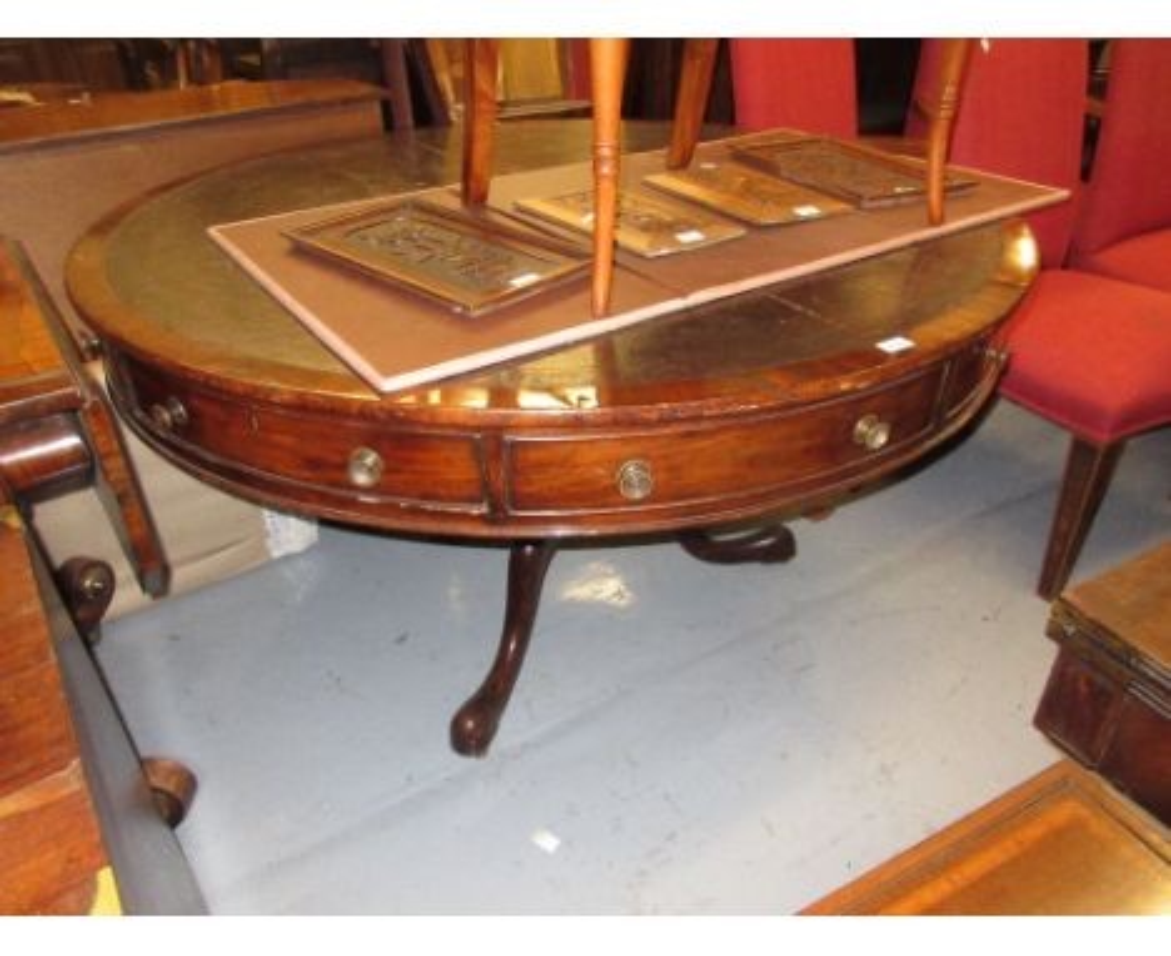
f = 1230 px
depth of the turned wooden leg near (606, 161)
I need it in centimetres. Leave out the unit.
149.4
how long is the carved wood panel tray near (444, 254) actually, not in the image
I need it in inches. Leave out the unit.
16.2
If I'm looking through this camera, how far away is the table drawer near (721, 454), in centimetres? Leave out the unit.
152.5
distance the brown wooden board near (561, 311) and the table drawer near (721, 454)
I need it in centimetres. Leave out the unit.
28.1
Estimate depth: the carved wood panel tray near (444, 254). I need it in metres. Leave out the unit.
1.693
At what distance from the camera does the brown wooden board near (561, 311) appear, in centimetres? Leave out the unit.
158.9
